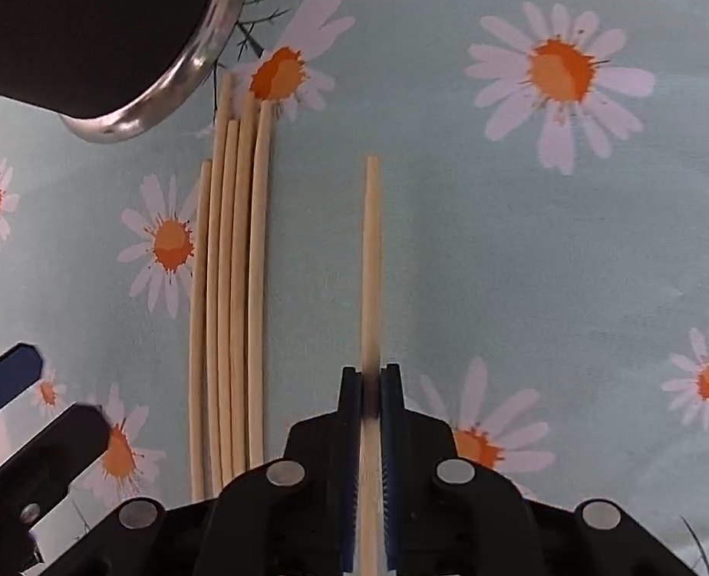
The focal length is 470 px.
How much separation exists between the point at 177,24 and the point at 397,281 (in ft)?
0.41

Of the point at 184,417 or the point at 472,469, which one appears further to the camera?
the point at 184,417

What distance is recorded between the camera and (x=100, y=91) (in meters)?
0.15

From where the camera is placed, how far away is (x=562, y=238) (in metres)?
0.14

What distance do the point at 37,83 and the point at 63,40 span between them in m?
0.03

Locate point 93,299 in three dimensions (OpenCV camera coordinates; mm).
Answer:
(-117, 6, 189)

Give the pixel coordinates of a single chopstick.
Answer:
[371, 248]

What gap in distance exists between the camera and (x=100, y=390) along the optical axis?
19.2cm

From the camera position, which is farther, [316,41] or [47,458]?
[316,41]

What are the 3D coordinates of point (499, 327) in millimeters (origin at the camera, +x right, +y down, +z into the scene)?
(45, 13, 143)

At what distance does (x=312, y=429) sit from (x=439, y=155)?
0.309 ft

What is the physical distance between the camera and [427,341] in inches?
5.90

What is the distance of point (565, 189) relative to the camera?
0.442 ft

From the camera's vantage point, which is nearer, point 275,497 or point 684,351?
point 275,497

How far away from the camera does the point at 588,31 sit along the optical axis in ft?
0.42

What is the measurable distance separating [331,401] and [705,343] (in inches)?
5.12

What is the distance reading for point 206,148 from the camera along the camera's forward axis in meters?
0.17

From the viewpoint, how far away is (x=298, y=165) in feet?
0.52
